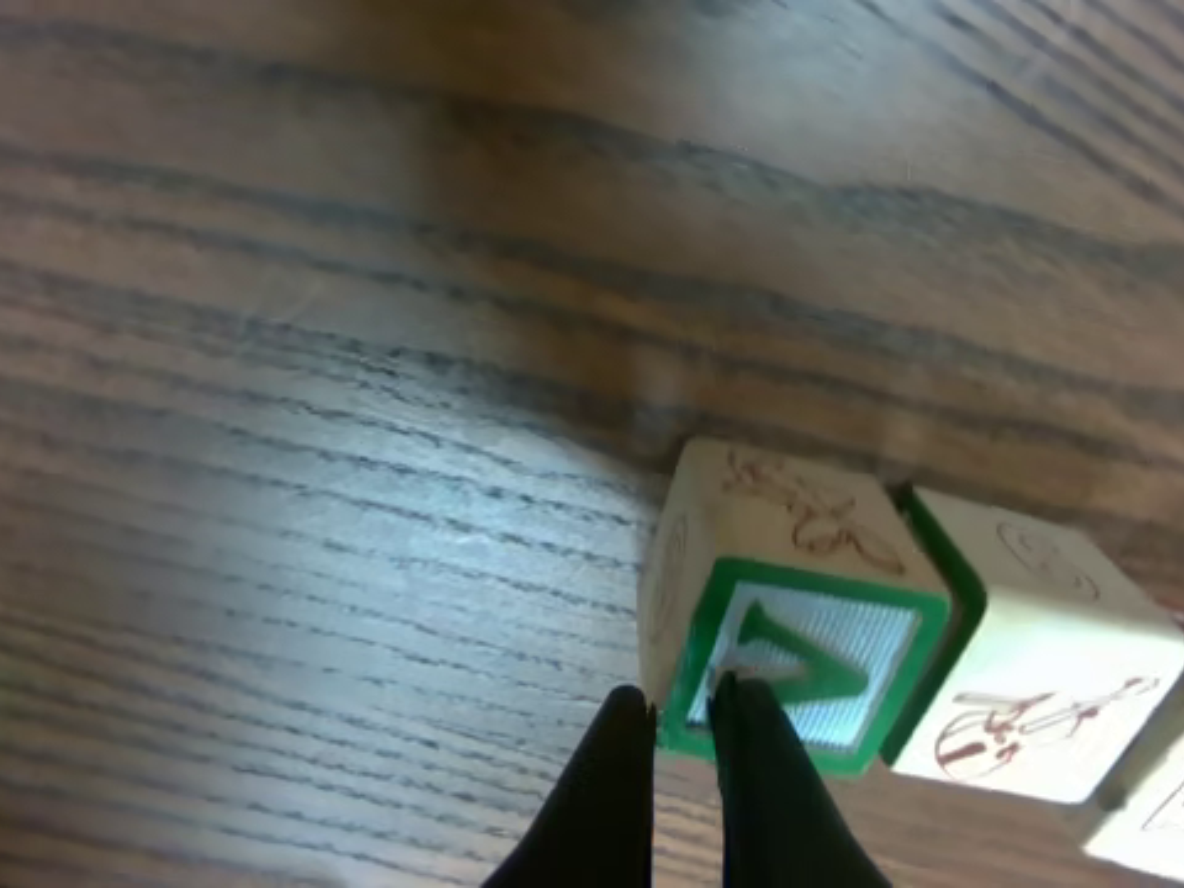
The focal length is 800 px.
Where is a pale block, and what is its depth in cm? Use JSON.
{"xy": [1052, 677], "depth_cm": 9.8}
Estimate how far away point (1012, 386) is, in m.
0.114
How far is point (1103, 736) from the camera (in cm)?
10.2
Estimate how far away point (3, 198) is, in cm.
9.2
